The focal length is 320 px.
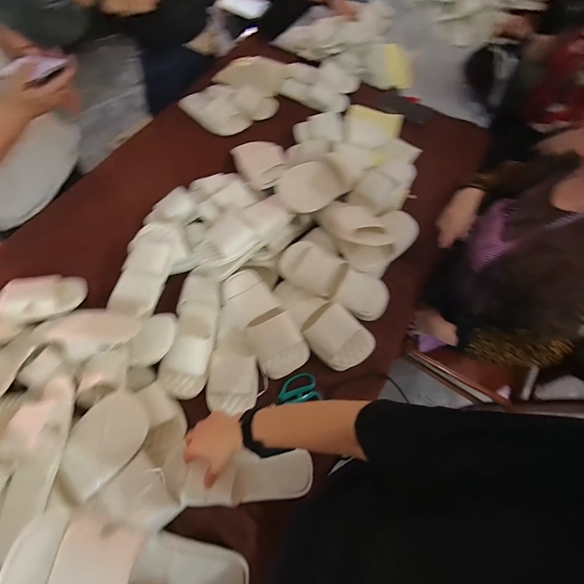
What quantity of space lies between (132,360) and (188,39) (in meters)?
1.026

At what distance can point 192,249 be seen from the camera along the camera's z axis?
79.1 centimetres

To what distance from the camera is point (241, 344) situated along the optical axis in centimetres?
72.0

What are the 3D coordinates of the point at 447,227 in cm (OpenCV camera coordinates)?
(43.0, -17.7, 89.4)

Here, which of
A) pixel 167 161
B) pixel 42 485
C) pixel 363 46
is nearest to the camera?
pixel 42 485

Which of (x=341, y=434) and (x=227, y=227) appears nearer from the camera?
(x=341, y=434)

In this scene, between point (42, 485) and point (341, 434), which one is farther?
point (42, 485)

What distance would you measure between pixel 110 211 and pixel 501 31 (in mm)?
1600

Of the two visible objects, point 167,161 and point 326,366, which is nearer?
point 326,366

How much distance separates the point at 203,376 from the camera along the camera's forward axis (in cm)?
68.1

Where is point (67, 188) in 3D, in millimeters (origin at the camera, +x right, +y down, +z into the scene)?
(-623, -288, 898)

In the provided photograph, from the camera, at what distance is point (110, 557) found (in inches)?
15.26

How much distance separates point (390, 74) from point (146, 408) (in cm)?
146.5

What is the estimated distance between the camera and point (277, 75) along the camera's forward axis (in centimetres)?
112.3

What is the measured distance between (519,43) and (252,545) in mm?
1807

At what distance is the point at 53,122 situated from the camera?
0.831 meters

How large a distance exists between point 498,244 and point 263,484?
740mm

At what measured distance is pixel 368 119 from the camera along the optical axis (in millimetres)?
1047

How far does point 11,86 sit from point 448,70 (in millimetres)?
1467

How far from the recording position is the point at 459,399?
53.28 inches

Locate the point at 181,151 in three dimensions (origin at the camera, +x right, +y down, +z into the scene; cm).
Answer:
(-34.2, -43.5, 99.8)

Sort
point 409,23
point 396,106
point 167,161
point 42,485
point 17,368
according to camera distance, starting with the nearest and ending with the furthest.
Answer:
point 42,485, point 17,368, point 167,161, point 396,106, point 409,23

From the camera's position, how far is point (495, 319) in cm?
84.0
